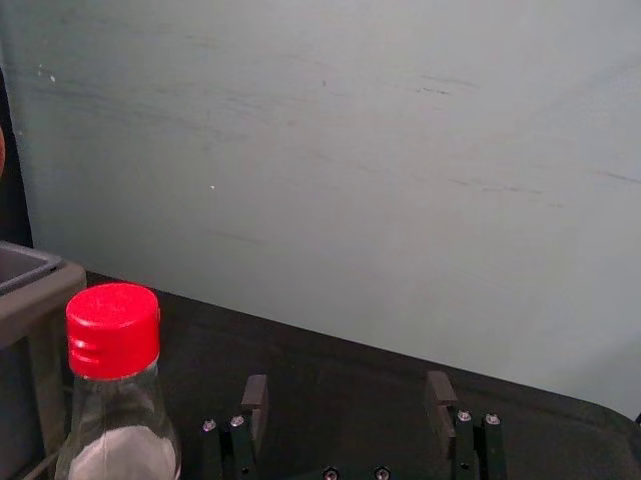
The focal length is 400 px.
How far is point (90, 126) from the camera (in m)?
0.72
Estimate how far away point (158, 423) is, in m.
0.15
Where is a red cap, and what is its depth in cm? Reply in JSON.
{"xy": [112, 317], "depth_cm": 12.9}
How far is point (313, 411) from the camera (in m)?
0.33
